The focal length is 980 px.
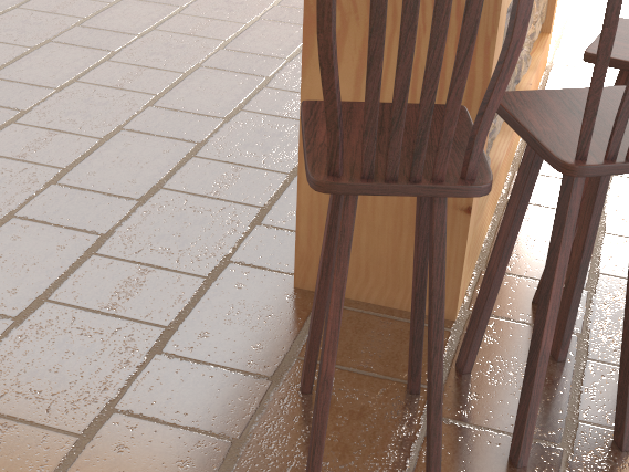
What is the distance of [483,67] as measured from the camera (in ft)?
8.68

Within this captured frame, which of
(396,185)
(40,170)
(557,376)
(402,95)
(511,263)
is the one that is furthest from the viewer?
(40,170)

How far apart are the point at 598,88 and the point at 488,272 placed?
772 mm

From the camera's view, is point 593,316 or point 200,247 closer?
point 593,316

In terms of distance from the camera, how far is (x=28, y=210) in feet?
11.6

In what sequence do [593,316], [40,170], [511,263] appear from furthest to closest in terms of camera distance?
[40,170] → [511,263] → [593,316]

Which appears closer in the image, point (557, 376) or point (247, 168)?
point (557, 376)

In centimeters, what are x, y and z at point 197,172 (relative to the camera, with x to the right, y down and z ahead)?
(-46, -24, 387)

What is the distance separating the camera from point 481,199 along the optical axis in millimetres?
3329

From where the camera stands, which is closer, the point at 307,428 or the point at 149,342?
the point at 307,428

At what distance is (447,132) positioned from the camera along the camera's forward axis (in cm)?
191

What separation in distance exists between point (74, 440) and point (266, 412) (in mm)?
505

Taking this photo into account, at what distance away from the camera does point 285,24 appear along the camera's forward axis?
5.48 meters

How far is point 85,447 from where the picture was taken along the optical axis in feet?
8.20

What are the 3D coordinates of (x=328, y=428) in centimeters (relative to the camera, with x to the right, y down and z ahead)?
(4, 51, 260)

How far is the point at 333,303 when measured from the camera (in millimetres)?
2172

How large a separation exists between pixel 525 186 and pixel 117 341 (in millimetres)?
1274

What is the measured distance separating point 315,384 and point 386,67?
0.90 metres

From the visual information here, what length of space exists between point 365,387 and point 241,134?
5.71 ft

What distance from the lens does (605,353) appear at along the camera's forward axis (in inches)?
116

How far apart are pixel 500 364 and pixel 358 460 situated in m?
0.61

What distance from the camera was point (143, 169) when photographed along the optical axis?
3870mm

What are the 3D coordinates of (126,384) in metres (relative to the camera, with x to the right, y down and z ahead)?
(-0.52, 0.41, 2.73)
